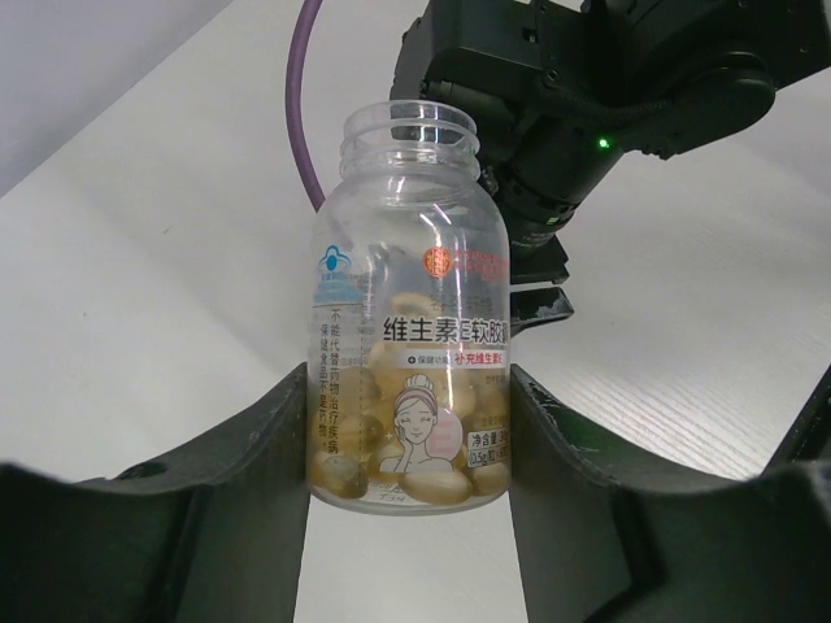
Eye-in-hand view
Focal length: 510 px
What's the grasp width for the bottle?
A) 0.047 m
B) 0.033 m
Answer:
A
What's your best estimate of how long the bottle is?
A) 0.060 m
B) 0.095 m
Answer:
B
